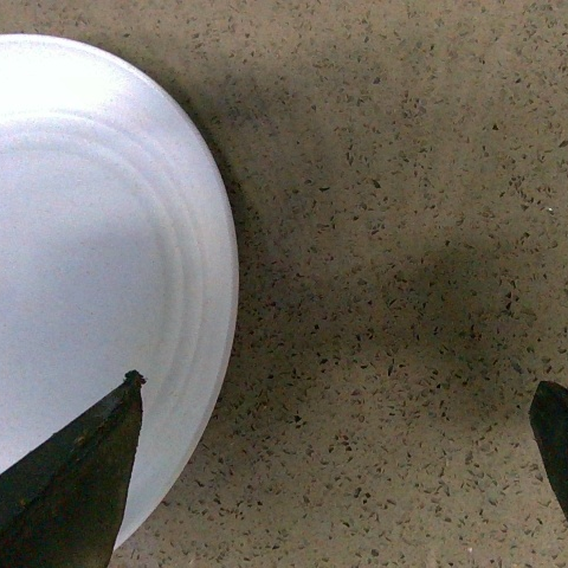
How far in front of the tool tip does the pale bluish-white plate located at (44, 272) sit along the gripper's pointing direction, ignoring sideways offset? Roughly is fine.
Answer: 92 mm from the fingertips.
How far apart sideways are the gripper tips and the pale bluish-white plate located at (44, 272), and in what direction? Roughly is fine.
Answer: I'd say 109 mm to the left.
